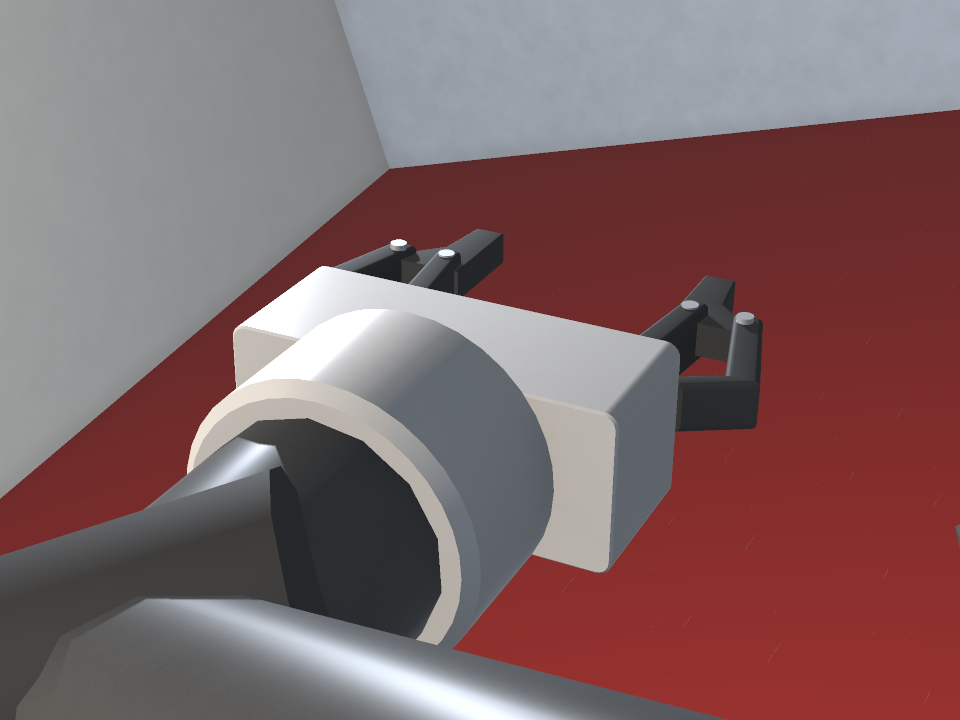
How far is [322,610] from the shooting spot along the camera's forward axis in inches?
12.50

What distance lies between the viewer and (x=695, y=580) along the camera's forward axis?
7.146 feet

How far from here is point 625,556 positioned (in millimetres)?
2274

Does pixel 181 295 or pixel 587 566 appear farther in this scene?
pixel 181 295

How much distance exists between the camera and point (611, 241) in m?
3.26

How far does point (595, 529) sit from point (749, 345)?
2.95 inches

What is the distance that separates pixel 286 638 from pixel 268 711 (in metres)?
0.02

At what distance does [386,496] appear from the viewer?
348 mm

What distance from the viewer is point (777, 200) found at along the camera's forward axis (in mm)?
3203

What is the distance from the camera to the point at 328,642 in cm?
23.7

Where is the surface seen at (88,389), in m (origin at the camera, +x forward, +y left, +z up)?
(3.195, 0.715, -0.054)

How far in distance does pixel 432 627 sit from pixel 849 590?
5.810 feet

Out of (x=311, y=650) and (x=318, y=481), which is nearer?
(x=311, y=650)

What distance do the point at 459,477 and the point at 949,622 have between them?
1712 mm

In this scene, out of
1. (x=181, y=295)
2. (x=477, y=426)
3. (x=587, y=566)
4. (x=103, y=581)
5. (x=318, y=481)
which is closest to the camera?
(x=103, y=581)

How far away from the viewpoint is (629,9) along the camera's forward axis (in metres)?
3.56

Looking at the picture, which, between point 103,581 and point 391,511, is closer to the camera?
point 103,581

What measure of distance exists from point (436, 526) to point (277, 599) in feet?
0.25

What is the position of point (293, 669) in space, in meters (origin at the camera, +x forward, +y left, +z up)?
(0.230, 0.025, -0.041)

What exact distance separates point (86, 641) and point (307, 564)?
0.168 ft

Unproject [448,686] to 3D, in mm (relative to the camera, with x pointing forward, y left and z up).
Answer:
(205, 4, -38)

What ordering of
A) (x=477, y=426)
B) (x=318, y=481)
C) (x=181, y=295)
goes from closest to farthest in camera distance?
(x=318, y=481) → (x=477, y=426) → (x=181, y=295)

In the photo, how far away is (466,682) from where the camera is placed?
20.7cm
